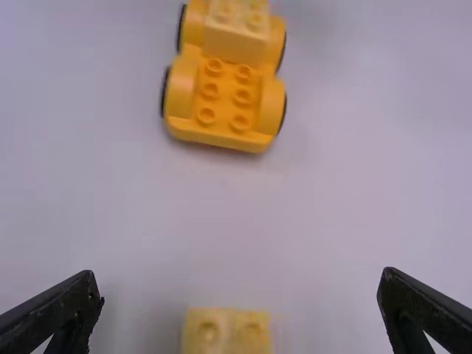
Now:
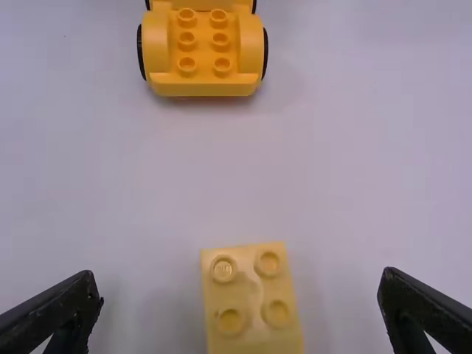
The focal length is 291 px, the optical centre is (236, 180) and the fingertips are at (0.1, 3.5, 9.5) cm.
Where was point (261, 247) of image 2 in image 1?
[246, 319]
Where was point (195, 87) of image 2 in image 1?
[210, 137]
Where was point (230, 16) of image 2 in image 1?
[255, 74]
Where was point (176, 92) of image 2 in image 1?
[191, 138]
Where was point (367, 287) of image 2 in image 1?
out of view
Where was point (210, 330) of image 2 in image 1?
out of view
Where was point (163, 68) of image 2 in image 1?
[183, 114]
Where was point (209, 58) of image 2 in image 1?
[229, 113]
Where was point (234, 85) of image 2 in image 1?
[247, 142]
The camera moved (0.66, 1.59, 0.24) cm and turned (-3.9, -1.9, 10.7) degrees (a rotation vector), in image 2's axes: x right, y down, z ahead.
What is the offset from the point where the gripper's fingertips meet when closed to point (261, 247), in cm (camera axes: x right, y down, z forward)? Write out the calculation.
Same point in image 1: (246, 319)
Lens distortion: small
Without the rotation = (246, 319) rotated by (3.9, 1.9, -10.7) degrees = (278, 291)
Shift in y = 291 - 247 = 44 px
Pixels from centre = 291 - 180 = 111 px
Depth = (focal length * move down - pixels from centre * move ahead) / shift = (291 * 1.59 - 111 * 0.24) / 44 = (462.69 - 26.64) / 44 = 436.05 / 44 = 9.9 cm
Right of the camera = (x - centre x) * depth / focal length = (261 - 236) * 9.9 / 291 = 0.9 cm
Down from the camera = (y - centre y) * depth / focal length = (247 - 180) * 9.9 / 291 = 2.3 cm
Offset = (right, down, depth) - fingertips = (0.9, 2.3, 9.9) - (0.1, 3.5, 9.5) = (0.8, -1.2, 0.4) cm
Between the fingers? maybe
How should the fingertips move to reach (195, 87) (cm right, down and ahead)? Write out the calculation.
Same point in image 1: (210, 137)
Lens distortion: small
Without the rotation = (210, 137) rotated by (3.9, 1.9, -10.7) degrees = (210, 122)
Shift in y = 122 - 87 = 35 px
Pixels from centre = 122 - 180 = -58 px
Depth = (focal length * move down - pixels from centre * move ahead) / shift = (291 * 1.59 - (-58) * 0.24) / 35 = (462.69 - (-13.92)) / 35 = 476.61 / 35 = 13.6 cm
Right of the camera = (x - centre x) * depth / focal length = (195 - 236) * 13.6 / 291 = -1.9 cm
Down from the camera = (y - centre y) * depth / focal length = (87 - 180) * 13.6 / 291 = -4.3 cm
Offset = (right, down, depth) - fingertips = (-1.9, -4.3, 13.6) - (0.1, 3.5, 9.5) = (-2.0, -7.8, 4.1) cm
Between the fingers? no
